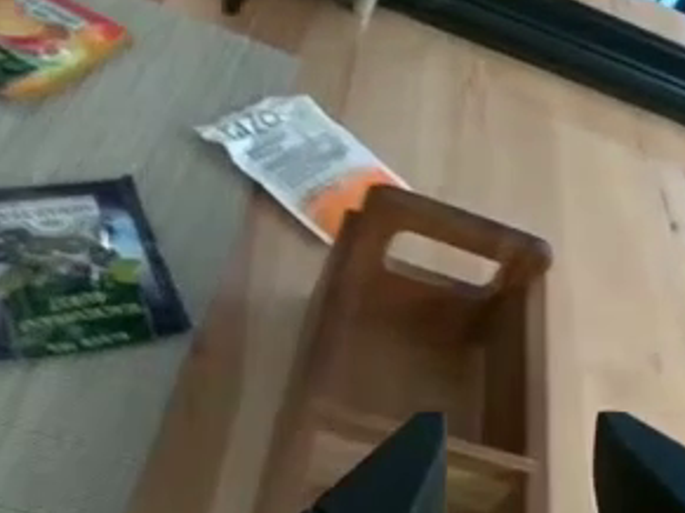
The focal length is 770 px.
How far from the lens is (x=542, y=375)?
24.4 centimetres

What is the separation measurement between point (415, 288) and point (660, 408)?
129mm

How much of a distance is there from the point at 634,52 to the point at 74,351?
429 millimetres

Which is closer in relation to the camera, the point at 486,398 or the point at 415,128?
the point at 486,398

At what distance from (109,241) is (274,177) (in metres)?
0.077

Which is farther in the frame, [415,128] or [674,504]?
[415,128]

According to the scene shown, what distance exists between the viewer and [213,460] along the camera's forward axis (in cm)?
24.7

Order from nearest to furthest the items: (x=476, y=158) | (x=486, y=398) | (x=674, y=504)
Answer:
1. (x=674, y=504)
2. (x=486, y=398)
3. (x=476, y=158)

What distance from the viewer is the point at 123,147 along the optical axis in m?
0.331

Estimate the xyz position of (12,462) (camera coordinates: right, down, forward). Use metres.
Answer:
(-0.093, 0.059, 0.230)

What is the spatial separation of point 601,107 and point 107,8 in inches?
11.47

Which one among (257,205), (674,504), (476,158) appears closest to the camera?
(674,504)

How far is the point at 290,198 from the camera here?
0.333 meters

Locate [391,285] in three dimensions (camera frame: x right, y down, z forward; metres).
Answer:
(0.019, 0.011, 0.283)

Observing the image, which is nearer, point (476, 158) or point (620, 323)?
point (620, 323)

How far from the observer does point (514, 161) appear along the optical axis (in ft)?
1.345

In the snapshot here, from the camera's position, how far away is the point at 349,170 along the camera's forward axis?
0.355 m

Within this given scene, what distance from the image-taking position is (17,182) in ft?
0.993

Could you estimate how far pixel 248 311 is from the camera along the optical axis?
29.0 cm

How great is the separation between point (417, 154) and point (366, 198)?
0.441ft

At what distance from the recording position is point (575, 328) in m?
0.335

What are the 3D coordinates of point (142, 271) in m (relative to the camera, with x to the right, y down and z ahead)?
(-0.070, 0.006, 0.289)

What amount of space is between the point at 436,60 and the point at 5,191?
0.255 m
